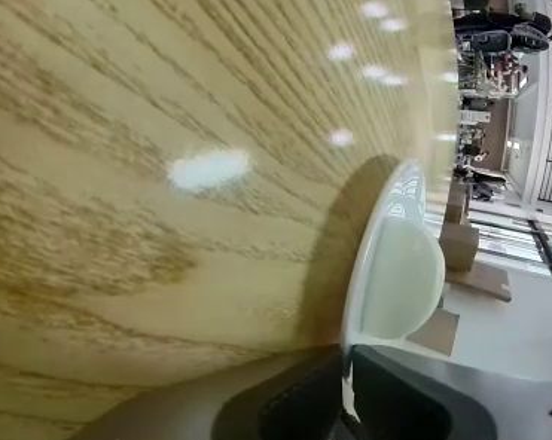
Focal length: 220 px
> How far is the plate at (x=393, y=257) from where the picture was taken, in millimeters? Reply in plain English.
From the lens, the plate at (x=393, y=257) is about 115 mm away.
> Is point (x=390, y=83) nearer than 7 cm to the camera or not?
no
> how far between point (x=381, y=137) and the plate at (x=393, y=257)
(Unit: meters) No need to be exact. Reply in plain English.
Between point (x=381, y=137) and the plate at (x=393, y=257), the distance is 0.07 m.
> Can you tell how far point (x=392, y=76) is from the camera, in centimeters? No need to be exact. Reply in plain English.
Point (x=392, y=76) is at a depth of 10 cm.
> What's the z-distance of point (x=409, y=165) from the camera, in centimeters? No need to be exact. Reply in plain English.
Point (x=409, y=165) has a depth from the camera of 12 cm.
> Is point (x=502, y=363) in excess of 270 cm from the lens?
no
